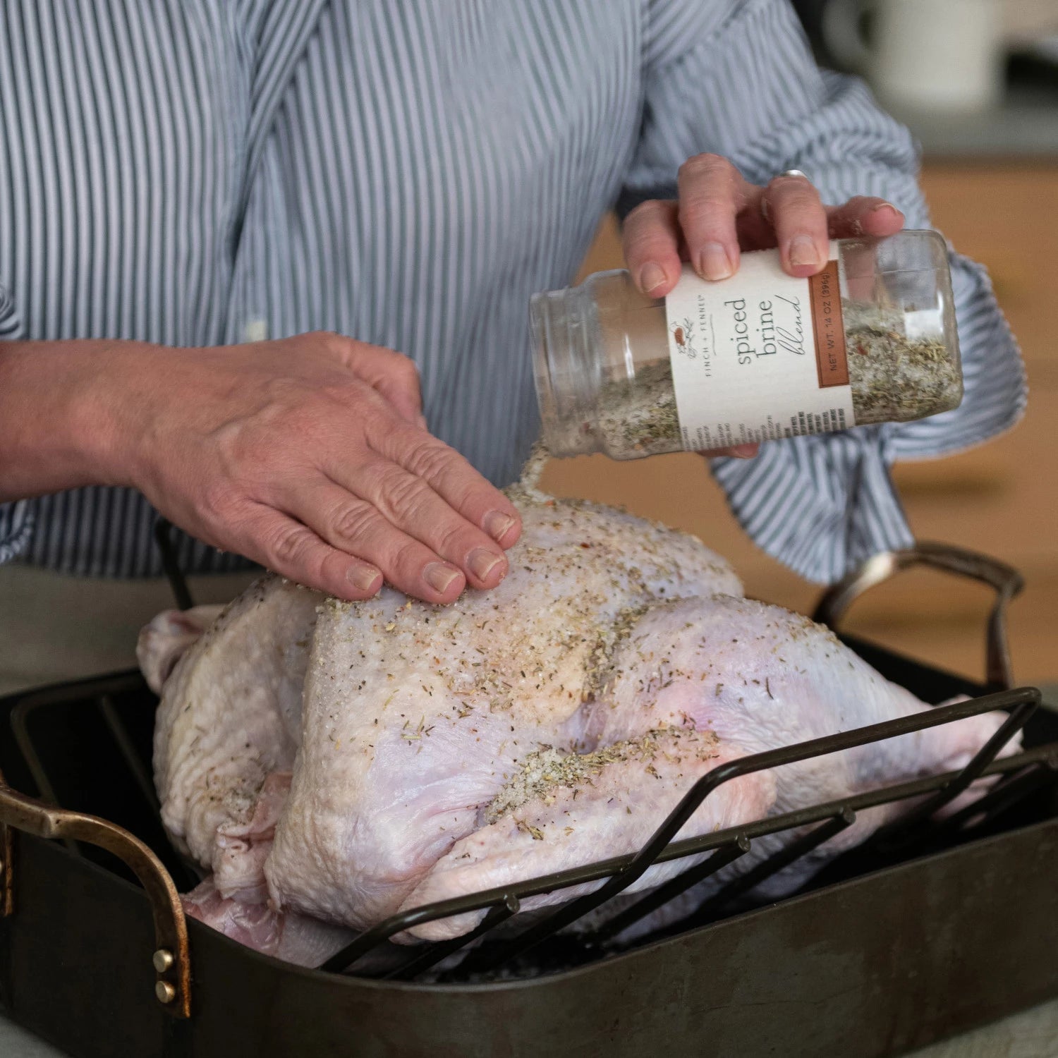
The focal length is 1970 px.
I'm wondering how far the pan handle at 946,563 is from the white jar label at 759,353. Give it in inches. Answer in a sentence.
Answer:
A straight line from the white jar label at 759,353 to the pan handle at 946,563 would be 10.2 in long.
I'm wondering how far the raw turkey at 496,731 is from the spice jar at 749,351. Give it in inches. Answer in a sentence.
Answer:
A straight line from the spice jar at 749,351 to the raw turkey at 496,731 would be 6.8 in long.
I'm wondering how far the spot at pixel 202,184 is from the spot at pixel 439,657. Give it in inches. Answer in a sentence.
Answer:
A straight line from the spot at pixel 439,657 to the spot at pixel 202,184 would be 11.9 in long.
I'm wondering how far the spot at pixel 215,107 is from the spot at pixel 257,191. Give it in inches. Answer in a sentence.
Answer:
A straight line from the spot at pixel 257,191 to the spot at pixel 215,107 would be 2.3 in long.
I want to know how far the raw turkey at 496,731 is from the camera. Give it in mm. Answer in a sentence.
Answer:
The estimated depth of the raw turkey at 496,731 from the camera is 756 mm.
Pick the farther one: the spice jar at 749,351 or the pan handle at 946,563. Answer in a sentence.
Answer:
Checking the spice jar at 749,351 against the pan handle at 946,563, the farther from the camera turns out to be the pan handle.
